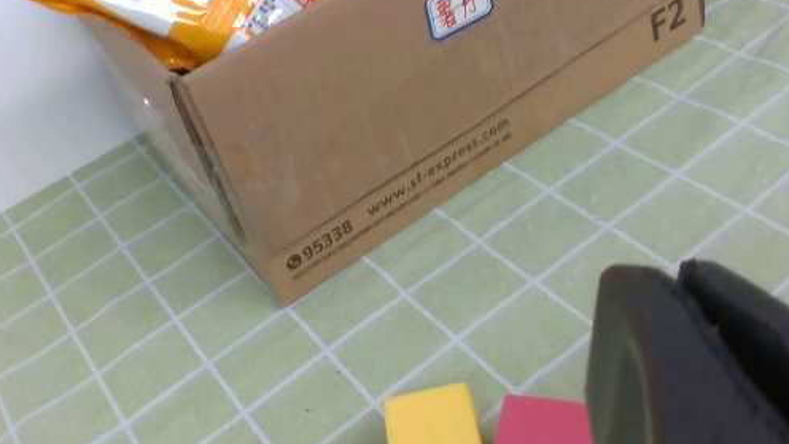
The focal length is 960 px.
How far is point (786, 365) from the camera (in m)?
0.087
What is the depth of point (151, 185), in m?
0.634
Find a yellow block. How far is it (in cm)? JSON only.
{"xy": [431, 424], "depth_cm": 38.6}
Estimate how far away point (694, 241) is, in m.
0.461
